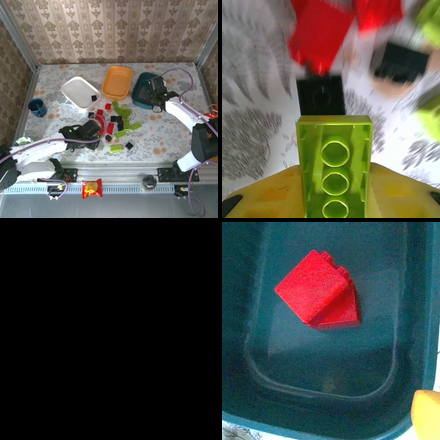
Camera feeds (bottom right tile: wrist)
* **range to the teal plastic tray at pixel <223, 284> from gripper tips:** 0.144 metres.
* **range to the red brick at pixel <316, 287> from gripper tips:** 0.084 metres.
